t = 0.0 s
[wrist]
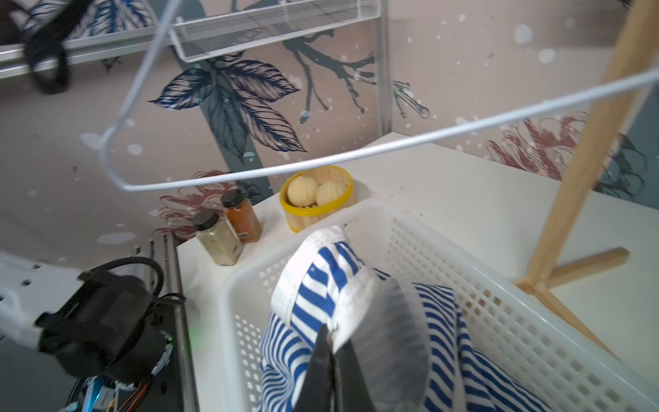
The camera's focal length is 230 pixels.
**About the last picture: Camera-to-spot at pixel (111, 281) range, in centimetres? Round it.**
27 cm

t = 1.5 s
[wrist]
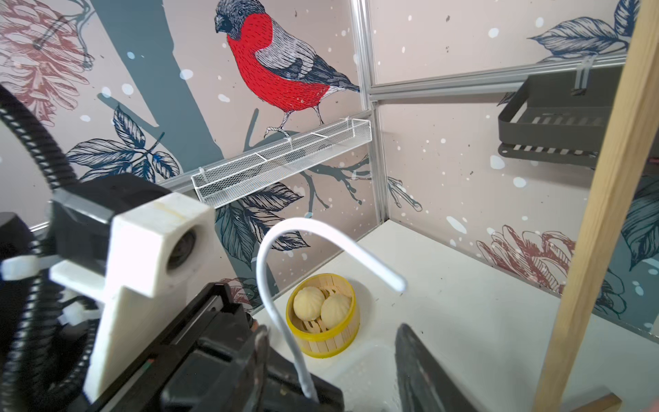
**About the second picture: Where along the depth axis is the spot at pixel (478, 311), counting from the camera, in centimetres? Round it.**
50 cm

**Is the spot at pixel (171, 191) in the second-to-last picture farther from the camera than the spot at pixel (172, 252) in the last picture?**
yes

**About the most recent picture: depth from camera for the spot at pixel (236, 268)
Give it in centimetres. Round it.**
64 cm

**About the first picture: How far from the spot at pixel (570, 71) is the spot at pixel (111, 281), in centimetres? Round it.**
80 cm

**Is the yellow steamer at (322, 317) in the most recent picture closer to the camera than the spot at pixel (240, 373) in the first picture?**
no

